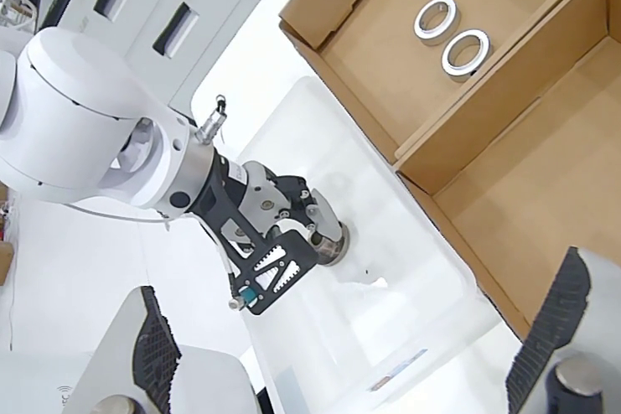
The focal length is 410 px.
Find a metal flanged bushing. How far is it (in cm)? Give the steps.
Position in the image: (471, 38)
Edge pixels: (446, 72), (485, 33)
Size in pixels = √((485 - 446)² + (72 - 33)²) = 55 px
Real size ≈ 5.3 cm
Depth = focal length · real size / size in pixels = 410 · 5.3 / 55 = 39.5 cm
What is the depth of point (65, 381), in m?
0.410
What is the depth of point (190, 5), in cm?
85.4
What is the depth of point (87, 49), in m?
0.253
